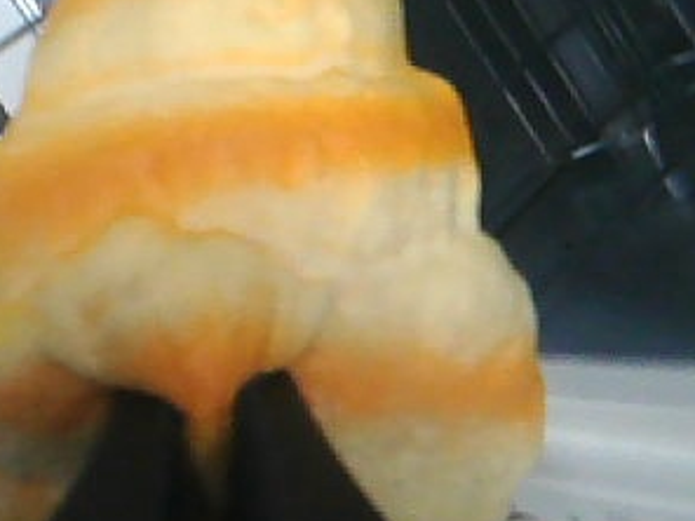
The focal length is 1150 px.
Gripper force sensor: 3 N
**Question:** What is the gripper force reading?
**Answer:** The gripper force reading is 3 N.

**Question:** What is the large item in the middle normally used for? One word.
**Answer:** Eating

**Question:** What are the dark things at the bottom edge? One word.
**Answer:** Fingers

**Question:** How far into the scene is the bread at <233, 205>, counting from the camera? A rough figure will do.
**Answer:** 4 inches

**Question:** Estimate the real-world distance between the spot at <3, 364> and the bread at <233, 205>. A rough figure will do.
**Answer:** 1 inch

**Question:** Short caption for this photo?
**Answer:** Gripper at a golden-brown bread loaf

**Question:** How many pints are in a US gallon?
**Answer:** 8 pints

